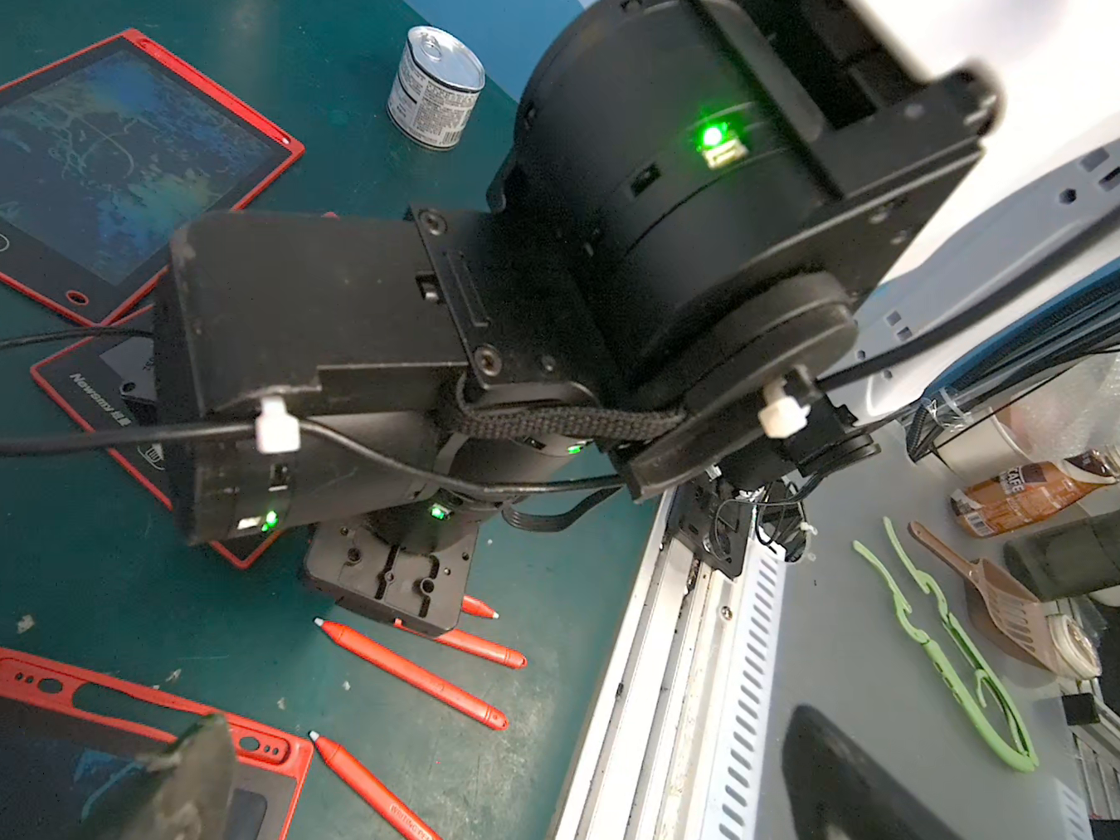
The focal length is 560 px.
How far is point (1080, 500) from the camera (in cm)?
62.0
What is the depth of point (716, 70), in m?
0.108
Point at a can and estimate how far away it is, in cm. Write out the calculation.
Position in the image: (439, 81)
Edge pixels: (395, 76), (476, 100)
Span in pixels = sqrt((476 - 395)^2 + (100 - 76)^2) = 84 px
Physical span: about 7.1 cm
Distance = focal length * physical span / span in pixels = 560 * 7.1 / 84 = 47.3 cm
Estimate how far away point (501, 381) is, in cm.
11.6
